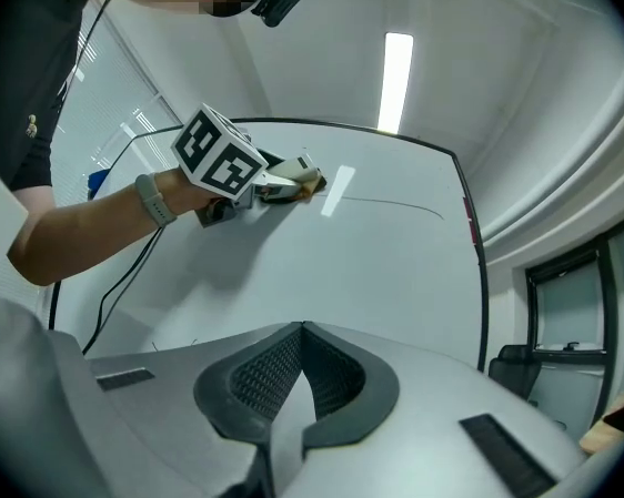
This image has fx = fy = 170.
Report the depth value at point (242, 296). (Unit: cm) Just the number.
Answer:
26
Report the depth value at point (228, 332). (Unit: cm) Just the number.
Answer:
24
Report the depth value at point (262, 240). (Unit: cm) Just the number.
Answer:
29
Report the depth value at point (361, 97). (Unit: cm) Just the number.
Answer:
144
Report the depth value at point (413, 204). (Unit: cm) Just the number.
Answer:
32
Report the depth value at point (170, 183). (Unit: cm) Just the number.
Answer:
16
